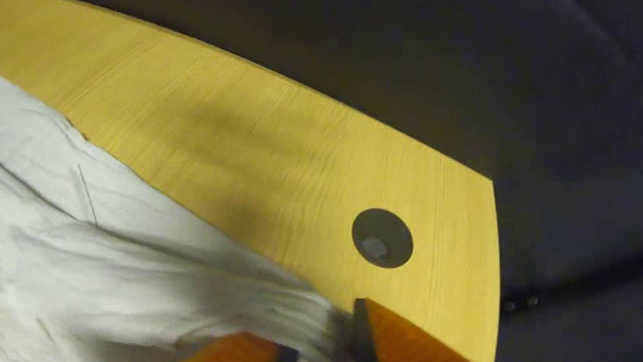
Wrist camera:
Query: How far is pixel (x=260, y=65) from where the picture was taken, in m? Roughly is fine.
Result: Looks like 0.32 m.
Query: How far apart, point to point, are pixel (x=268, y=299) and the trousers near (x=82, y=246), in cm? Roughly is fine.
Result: Estimated: 13 cm.
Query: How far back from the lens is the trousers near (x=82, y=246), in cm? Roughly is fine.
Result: Maybe 16 cm.
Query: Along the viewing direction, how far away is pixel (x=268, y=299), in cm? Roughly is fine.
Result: 19 cm, roughly.
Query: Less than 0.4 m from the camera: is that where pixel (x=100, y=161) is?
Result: yes
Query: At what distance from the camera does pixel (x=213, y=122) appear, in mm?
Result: Somewhere near 261 mm.
